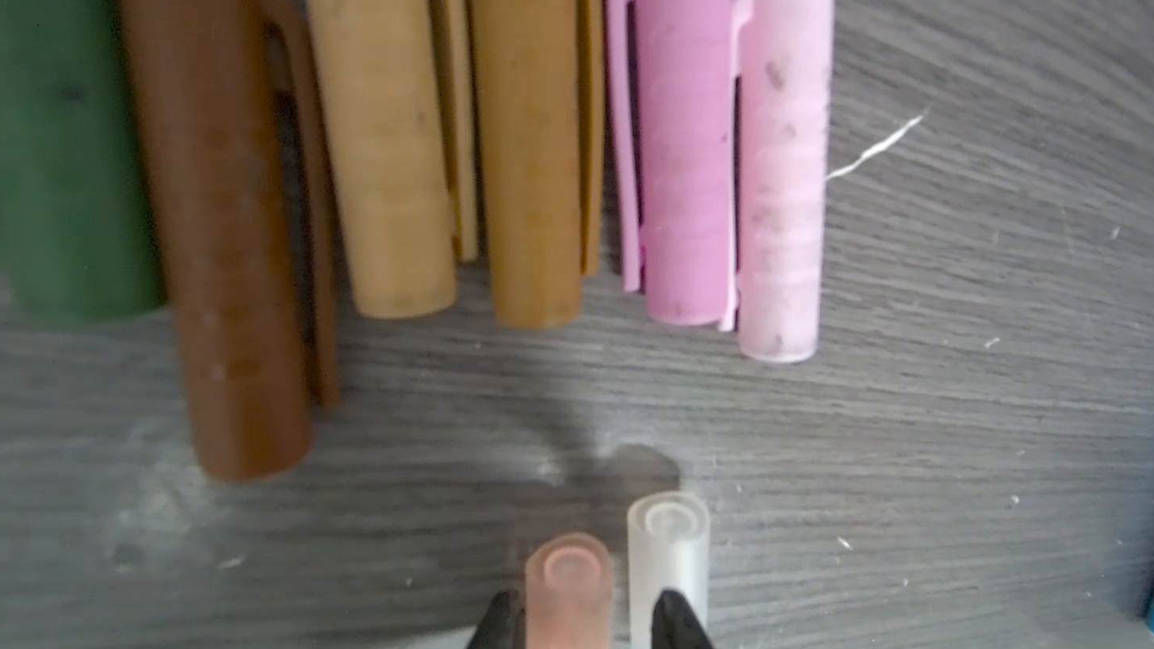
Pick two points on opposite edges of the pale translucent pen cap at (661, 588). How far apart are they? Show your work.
Real span ≈ 1.5 cm
Edges: (630, 589), (707, 587)
Span in the image = √((707 - 630)² + (589 - 587)²) = 77 px
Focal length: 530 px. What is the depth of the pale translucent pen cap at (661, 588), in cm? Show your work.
Distance = focal length · real span / span in the image = 530 · 1.5 / 77 = 10.3 cm
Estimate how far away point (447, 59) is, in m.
0.07
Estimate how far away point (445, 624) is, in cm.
9.7
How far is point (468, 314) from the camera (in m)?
0.08
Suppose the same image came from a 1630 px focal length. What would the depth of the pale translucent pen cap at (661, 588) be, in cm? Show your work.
Distance = focal length · real span / span in the image = 1630 · 1.5 / 77 = 31.8 cm
